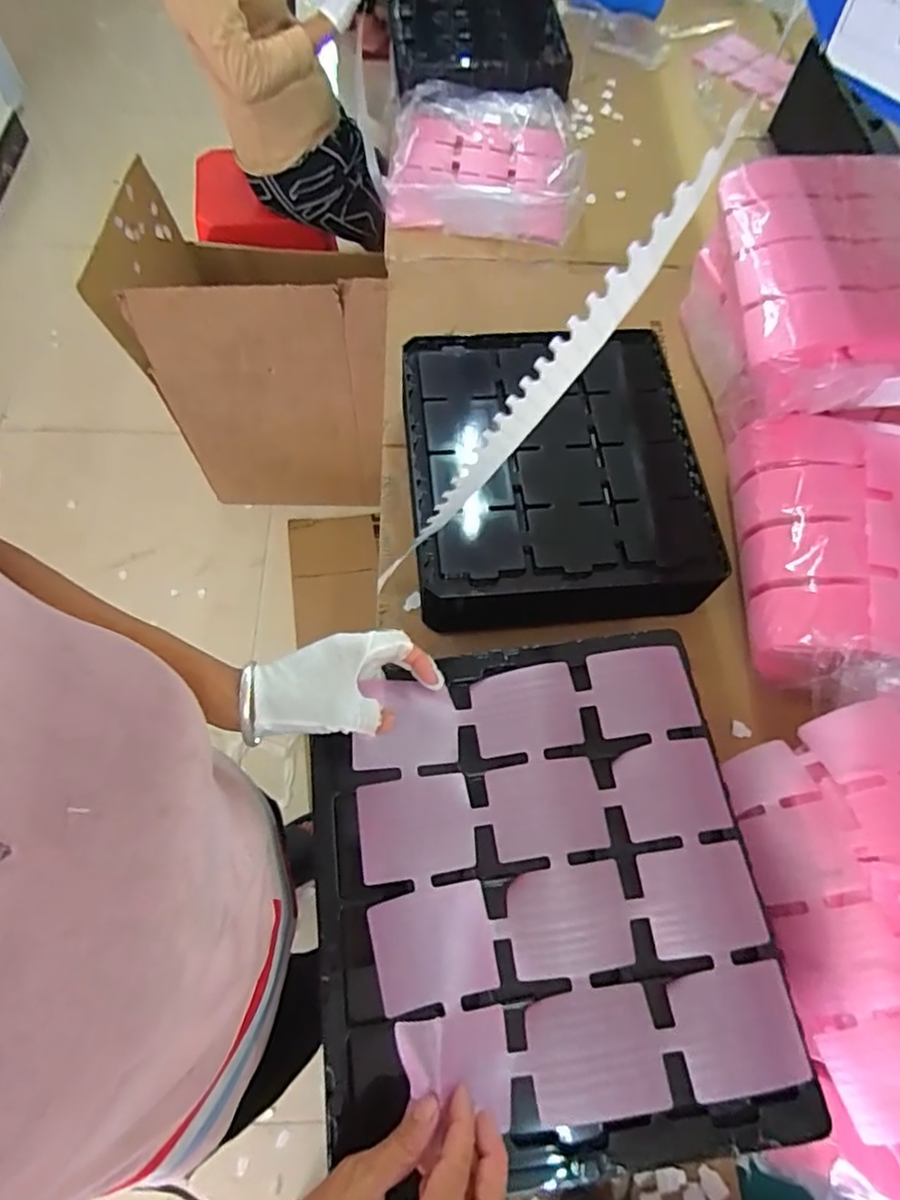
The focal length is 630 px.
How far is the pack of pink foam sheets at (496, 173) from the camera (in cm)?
113.9
